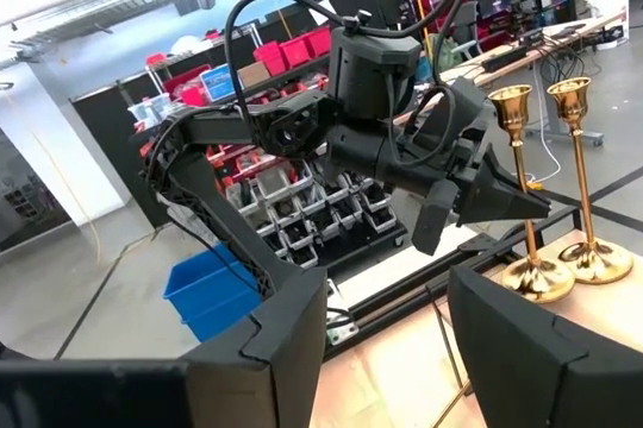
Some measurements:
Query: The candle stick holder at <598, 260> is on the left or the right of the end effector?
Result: right
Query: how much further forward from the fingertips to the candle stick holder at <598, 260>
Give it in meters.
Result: 0.255
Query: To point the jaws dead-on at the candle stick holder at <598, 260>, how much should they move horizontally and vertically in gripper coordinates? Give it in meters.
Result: right: 0.243 and down: 0.124
